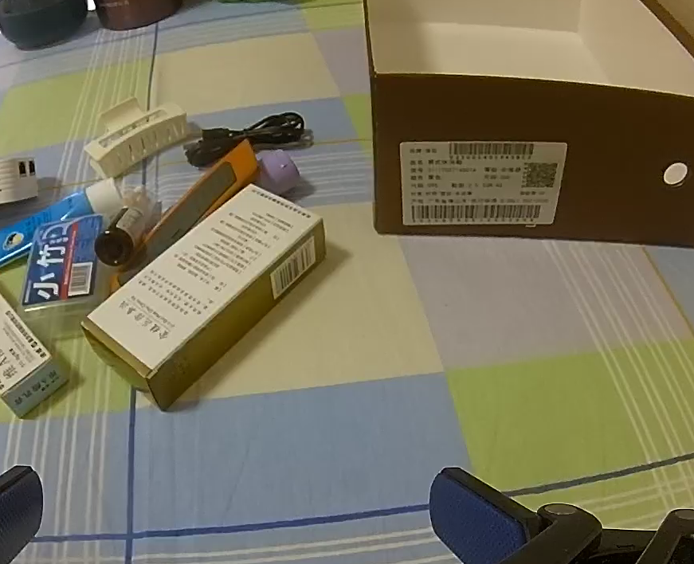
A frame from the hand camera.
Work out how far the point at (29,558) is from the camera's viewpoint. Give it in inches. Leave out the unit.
9.7
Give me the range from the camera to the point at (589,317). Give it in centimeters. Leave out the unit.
34.7
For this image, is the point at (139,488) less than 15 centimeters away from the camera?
No.
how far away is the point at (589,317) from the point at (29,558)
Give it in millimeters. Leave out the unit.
344
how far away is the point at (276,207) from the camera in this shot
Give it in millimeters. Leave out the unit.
363
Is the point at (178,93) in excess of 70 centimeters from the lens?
No.
